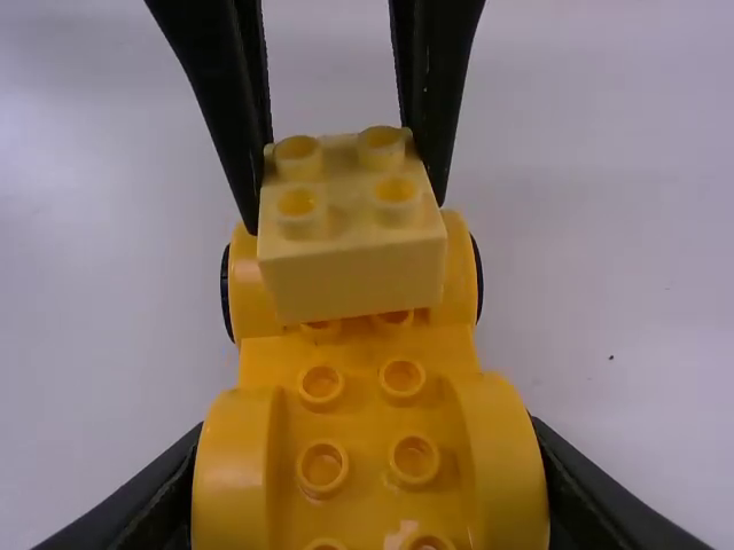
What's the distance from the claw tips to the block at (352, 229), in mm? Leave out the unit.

46

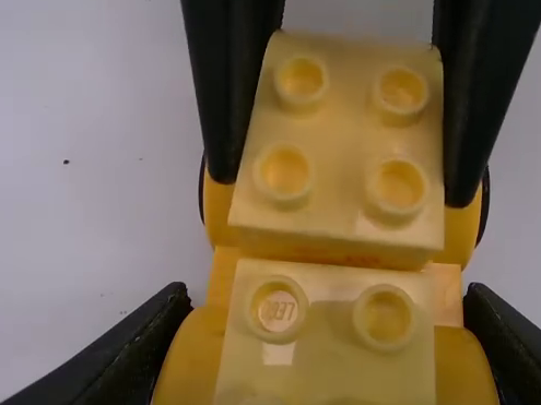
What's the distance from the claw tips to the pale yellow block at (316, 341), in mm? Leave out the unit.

32

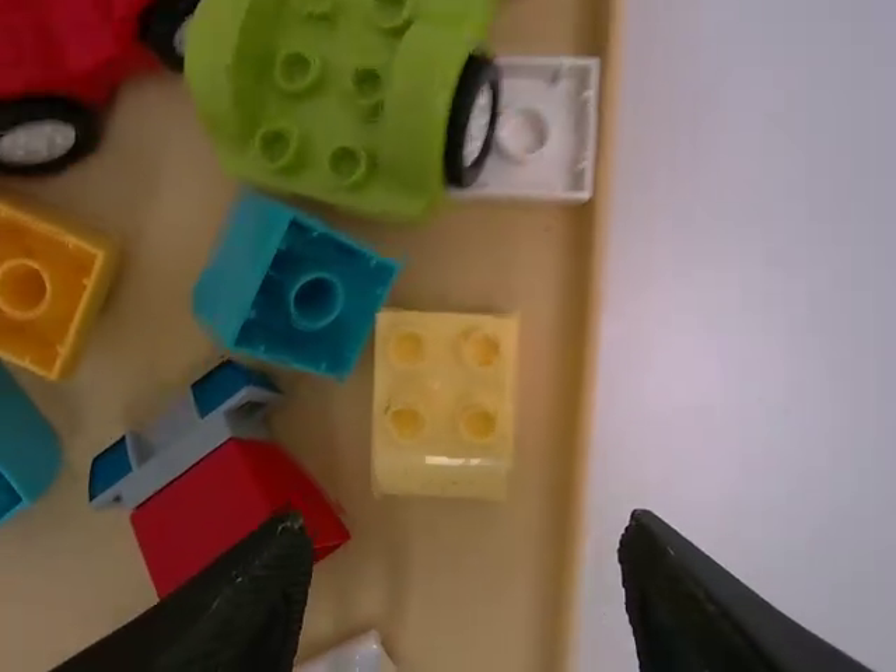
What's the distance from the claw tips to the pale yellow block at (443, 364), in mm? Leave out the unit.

43

